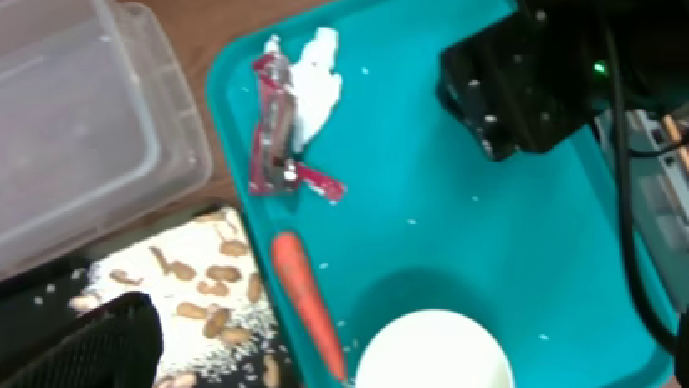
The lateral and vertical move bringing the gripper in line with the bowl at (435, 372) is 0.012 metres right and 0.280 metres down.
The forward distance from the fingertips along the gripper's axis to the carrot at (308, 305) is 0.265 metres.
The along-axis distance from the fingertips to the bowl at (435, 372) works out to 0.223 metres.
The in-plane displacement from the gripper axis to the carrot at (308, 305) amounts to 0.092 metres left and 0.252 metres down.
